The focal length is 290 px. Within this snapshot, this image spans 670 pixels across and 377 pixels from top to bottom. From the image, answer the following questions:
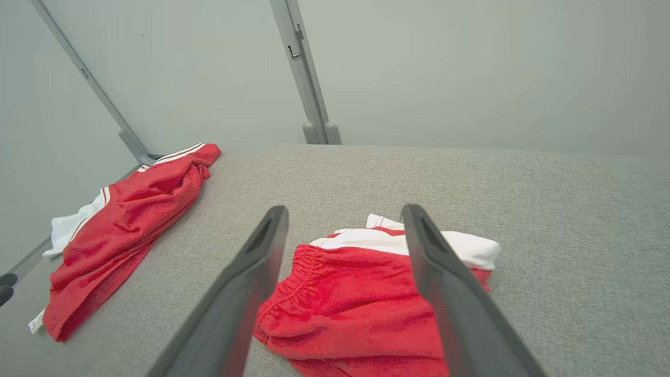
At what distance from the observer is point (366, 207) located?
13.42 inches

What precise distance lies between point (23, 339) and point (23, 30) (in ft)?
3.29

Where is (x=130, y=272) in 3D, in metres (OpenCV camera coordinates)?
(-0.251, 0.103, 0.355)

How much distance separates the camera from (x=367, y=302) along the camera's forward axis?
0.21 metres

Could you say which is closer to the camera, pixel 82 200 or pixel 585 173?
pixel 585 173

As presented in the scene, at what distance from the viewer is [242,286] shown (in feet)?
0.24

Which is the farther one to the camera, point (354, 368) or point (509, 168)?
point (509, 168)

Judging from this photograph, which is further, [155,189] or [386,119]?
[386,119]

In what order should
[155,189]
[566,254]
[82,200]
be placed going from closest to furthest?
[566,254] < [155,189] < [82,200]

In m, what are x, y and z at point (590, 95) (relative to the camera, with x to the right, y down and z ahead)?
(0.460, -0.167, 0.515)

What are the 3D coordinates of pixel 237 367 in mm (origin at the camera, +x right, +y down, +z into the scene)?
(-22, 41, 66)

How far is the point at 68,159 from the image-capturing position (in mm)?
1024

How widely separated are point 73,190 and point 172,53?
0.68 m

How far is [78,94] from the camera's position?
1.01 metres

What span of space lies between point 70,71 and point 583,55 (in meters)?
1.42

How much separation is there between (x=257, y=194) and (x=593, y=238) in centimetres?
37.1

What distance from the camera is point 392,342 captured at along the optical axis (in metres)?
0.18

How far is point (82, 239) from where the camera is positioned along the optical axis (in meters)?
0.37

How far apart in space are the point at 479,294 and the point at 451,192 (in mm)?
284

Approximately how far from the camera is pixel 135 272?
0.36 meters

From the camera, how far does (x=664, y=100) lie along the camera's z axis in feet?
1.54

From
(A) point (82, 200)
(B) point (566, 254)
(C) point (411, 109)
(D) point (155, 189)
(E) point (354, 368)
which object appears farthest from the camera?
(A) point (82, 200)

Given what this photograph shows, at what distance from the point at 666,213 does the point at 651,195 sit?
0.02 m
